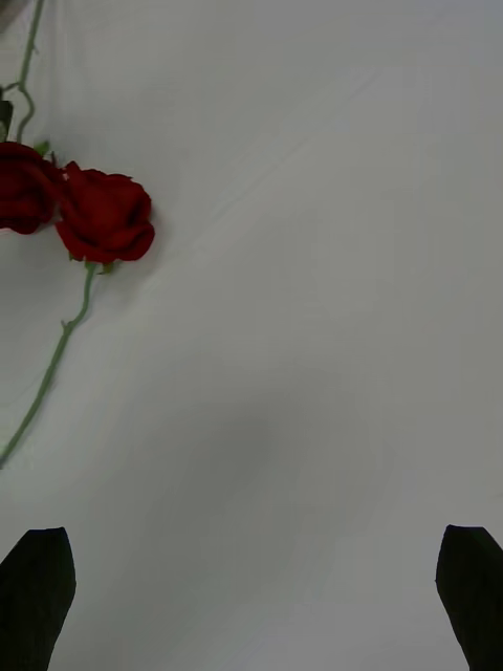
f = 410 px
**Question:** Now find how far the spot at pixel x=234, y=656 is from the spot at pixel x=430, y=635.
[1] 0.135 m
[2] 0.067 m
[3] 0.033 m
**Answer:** [1]

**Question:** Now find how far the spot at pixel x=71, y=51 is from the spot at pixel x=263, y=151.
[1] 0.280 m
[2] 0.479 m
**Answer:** [1]

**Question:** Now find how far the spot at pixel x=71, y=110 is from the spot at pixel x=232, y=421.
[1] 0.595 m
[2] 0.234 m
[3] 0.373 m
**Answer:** [3]

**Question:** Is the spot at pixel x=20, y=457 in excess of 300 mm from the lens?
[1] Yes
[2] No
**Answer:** [1]

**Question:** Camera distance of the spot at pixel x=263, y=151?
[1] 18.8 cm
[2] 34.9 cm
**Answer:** [2]

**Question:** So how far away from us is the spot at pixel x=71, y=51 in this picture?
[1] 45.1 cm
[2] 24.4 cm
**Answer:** [1]

